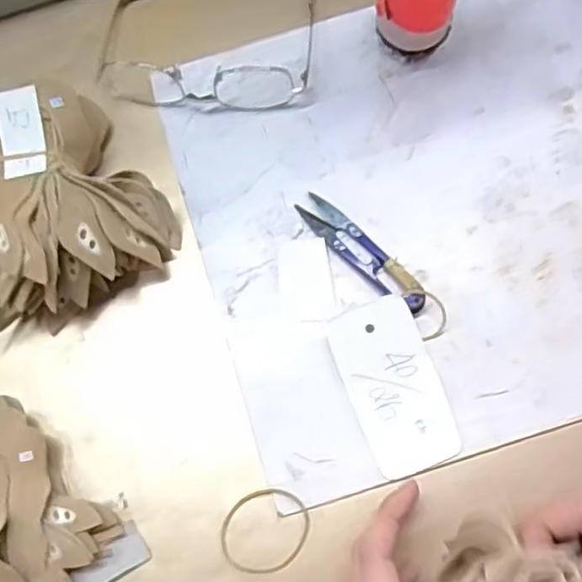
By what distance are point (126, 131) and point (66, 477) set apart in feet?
0.736

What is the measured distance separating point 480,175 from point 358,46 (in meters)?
0.118

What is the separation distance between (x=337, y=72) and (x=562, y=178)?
6.34 inches

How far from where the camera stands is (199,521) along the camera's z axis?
1.243ft

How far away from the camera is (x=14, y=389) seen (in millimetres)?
414

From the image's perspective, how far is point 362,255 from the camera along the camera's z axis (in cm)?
41.7

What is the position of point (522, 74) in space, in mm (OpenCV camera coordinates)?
(151, -139, 448)

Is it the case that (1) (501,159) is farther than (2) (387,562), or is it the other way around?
(1) (501,159)

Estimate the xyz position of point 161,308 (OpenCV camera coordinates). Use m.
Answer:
(-0.081, 0.012, 0.426)

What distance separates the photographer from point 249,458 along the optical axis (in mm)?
388

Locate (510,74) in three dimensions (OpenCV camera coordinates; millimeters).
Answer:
(143, -138, 448)

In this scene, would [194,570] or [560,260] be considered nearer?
[194,570]

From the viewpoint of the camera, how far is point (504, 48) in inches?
17.80

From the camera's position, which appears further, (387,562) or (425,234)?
(425,234)

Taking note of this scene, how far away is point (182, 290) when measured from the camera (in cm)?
42.8

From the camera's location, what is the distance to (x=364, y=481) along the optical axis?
0.376 meters

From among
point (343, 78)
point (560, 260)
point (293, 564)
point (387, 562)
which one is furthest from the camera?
point (343, 78)

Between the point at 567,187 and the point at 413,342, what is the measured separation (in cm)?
14.2

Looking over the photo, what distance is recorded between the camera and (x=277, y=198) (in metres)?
0.437

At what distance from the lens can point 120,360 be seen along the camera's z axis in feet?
1.367

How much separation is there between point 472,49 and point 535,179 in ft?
0.315

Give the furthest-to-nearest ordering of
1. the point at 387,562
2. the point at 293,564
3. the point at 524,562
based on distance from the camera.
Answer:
the point at 293,564, the point at 387,562, the point at 524,562

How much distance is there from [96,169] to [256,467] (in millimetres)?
215
